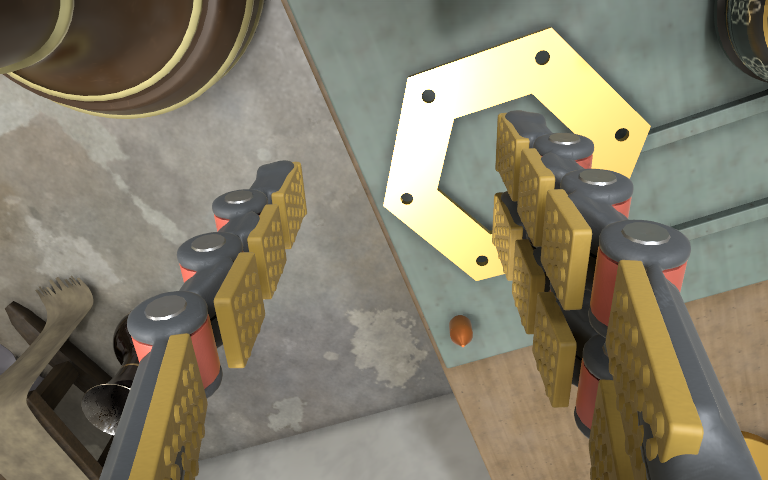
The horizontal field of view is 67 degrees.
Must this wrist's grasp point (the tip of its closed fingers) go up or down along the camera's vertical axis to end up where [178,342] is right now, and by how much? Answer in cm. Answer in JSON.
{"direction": "down", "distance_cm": 2.7}

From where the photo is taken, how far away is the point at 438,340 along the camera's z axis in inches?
16.71

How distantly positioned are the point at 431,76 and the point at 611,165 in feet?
0.392

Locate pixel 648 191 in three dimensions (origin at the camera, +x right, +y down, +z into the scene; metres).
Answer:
(0.167, -0.031, 0.364)

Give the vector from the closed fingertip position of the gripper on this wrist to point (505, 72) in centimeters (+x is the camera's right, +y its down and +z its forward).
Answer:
(6.4, -8.5, 15.6)

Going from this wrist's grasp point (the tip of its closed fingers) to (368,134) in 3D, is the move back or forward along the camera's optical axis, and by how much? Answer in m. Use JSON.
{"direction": "forward", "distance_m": 0.184}

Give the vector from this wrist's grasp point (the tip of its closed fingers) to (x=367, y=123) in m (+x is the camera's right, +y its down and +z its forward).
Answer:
(-0.014, -0.062, 0.181)

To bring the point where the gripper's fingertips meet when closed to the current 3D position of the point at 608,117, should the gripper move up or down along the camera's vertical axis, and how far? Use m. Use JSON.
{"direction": "up", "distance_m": 0.061}

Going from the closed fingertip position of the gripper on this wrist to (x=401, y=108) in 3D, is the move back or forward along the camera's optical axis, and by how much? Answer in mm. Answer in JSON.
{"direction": "forward", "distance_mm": 176}

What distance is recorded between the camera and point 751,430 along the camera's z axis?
472 millimetres

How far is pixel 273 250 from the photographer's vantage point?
0.487 ft

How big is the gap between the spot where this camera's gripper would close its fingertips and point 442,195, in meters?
0.197

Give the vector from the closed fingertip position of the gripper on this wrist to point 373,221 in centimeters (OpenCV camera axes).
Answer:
(-2.8, -3.3, 113.9)

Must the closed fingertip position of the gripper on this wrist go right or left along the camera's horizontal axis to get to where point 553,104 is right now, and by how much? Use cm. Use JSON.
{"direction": "right", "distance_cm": 9.3}

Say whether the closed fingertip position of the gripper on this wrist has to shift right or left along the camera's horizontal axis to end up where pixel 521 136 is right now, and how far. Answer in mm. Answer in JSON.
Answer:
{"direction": "right", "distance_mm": 32}

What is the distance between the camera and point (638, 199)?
0.367 m

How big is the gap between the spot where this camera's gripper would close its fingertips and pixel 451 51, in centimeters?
19.0

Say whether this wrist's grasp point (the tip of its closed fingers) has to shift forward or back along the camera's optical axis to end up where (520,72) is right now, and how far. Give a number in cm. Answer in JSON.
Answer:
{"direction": "forward", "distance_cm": 15.5}

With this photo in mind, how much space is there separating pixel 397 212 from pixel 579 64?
0.137m

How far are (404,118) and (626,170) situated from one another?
0.136m
